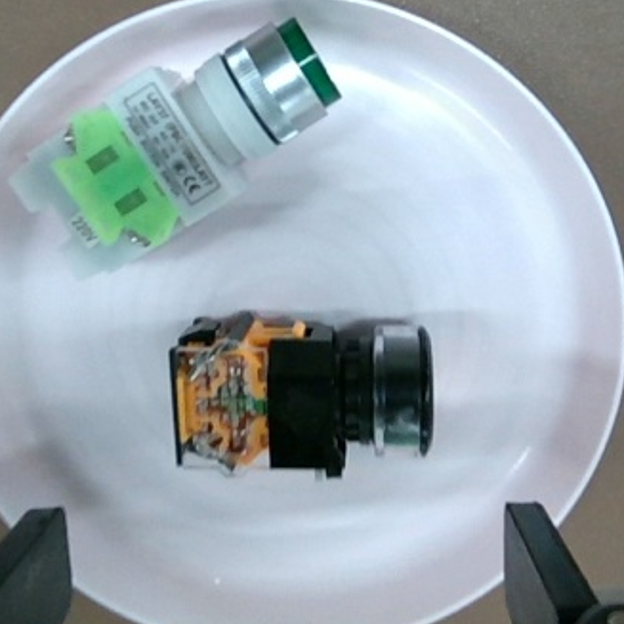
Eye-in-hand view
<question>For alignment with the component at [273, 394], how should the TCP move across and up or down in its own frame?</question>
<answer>It's 0.4 cm to the left and 2.0 cm up in the gripper's frame.</answer>
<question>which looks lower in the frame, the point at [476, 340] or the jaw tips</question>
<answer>In the frame, the jaw tips appear lower than the point at [476, 340].</answer>
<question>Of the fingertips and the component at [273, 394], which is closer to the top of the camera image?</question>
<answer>The component at [273, 394] is closer to the top edge than the fingertips.</answer>
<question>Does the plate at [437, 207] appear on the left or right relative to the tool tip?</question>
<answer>Right for the plate at [437, 207].</answer>
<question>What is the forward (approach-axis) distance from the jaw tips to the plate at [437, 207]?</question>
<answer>The plate at [437, 207] is 4.9 cm ahead.</answer>
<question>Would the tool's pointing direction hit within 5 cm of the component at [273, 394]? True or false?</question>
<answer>true</answer>
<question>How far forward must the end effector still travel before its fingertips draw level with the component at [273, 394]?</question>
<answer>About 2.6 cm along the axis.</answer>
